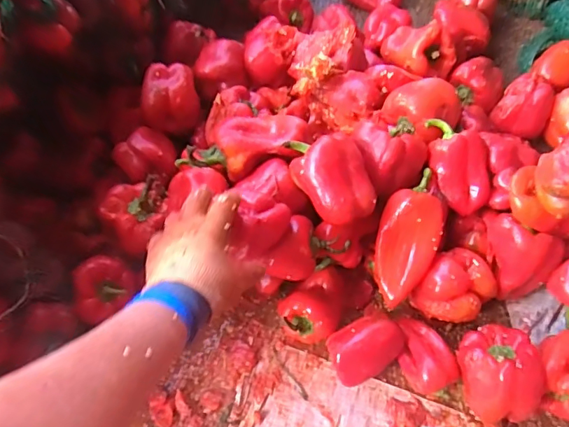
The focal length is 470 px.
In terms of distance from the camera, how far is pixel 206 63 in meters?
0.755

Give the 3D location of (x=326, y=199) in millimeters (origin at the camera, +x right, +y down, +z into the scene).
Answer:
(52, -17, 580)

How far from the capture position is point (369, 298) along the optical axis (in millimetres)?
700

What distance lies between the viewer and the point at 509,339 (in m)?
0.589

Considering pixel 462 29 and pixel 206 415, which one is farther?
pixel 462 29

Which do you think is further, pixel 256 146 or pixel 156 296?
pixel 256 146

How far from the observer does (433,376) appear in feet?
1.931

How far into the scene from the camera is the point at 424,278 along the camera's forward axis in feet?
2.033

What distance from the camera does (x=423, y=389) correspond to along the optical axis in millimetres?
592

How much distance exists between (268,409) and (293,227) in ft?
0.816

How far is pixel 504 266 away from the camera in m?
0.618

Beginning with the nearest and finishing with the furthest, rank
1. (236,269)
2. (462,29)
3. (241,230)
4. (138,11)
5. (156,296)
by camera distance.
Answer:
(156,296) < (236,269) < (241,230) < (138,11) < (462,29)

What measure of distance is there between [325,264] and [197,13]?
648 mm

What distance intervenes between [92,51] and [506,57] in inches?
30.54

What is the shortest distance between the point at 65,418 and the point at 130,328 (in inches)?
3.64

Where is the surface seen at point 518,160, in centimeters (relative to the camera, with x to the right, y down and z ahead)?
(32.0, -7.3, 62.7)

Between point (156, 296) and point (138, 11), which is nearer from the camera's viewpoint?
point (156, 296)

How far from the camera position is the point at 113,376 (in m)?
0.316

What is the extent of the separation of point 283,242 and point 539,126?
496 mm

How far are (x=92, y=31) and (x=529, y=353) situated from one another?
793 millimetres

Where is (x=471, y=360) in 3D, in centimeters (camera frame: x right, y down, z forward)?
(23.0, 18.2, 56.8)

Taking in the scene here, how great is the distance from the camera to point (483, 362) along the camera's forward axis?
0.555 meters

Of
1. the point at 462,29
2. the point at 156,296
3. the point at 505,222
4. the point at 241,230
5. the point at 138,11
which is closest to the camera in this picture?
the point at 156,296
